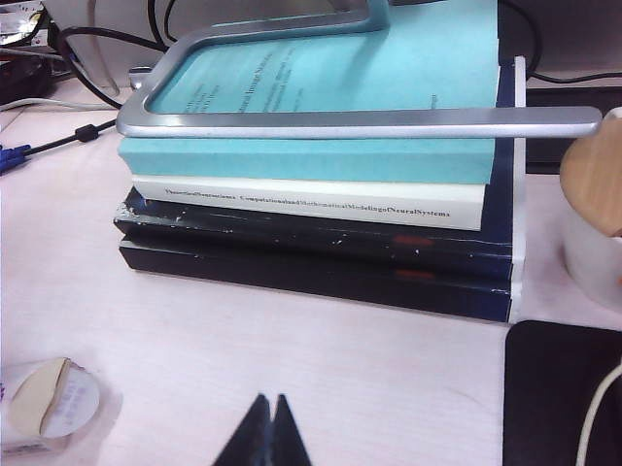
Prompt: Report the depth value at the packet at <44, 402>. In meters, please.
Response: 0.27 meters

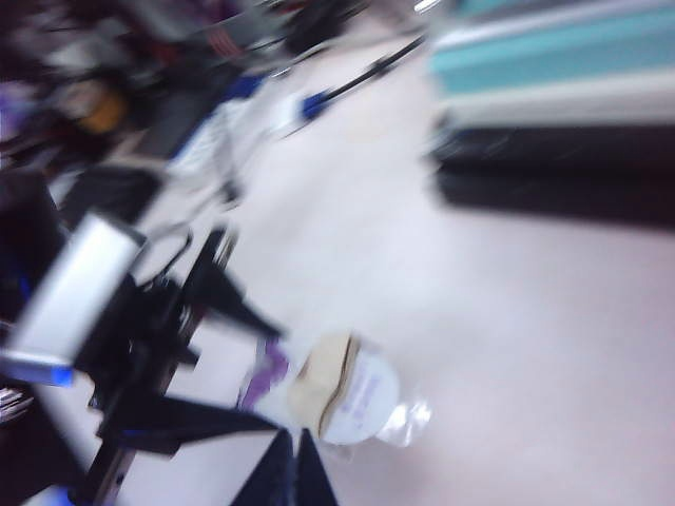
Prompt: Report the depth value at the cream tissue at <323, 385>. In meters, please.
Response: 0.22 meters

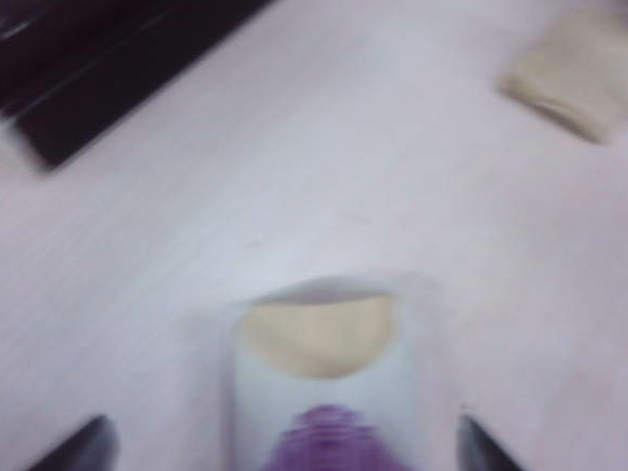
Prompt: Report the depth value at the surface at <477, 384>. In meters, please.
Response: 0.15 meters

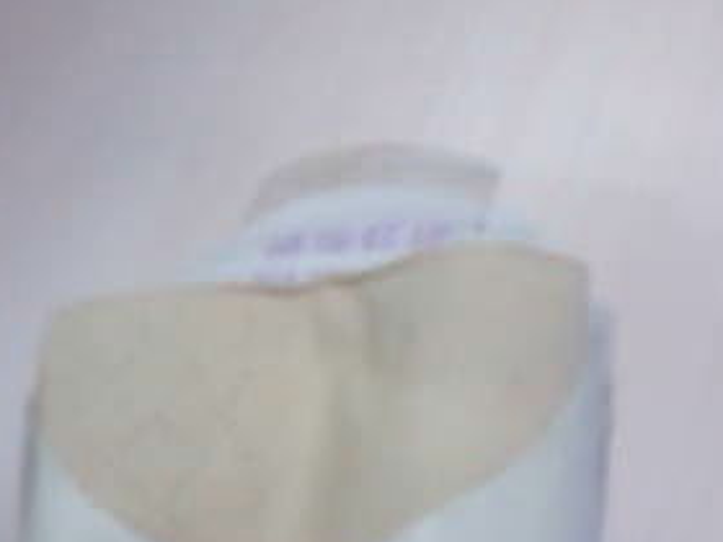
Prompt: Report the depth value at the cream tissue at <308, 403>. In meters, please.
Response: 0.10 meters

